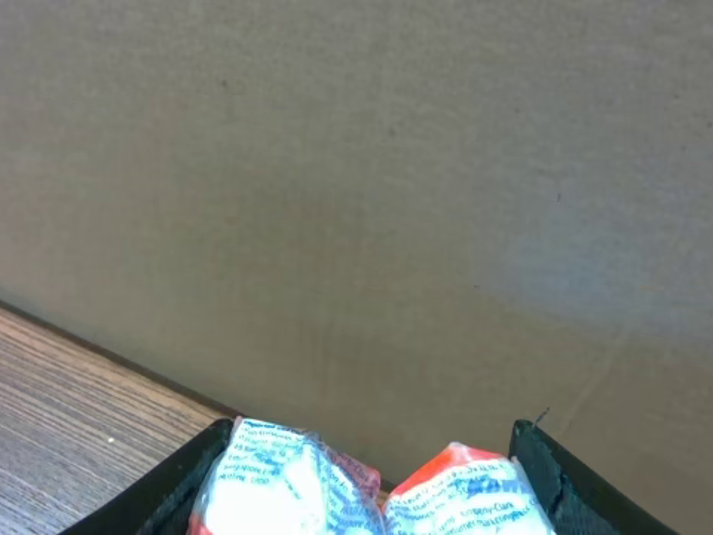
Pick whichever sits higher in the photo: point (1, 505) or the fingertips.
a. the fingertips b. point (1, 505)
a. the fingertips
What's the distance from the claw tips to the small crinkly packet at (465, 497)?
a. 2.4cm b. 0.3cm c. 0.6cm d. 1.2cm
a. 2.4cm
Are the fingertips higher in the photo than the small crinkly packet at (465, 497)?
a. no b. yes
b. yes
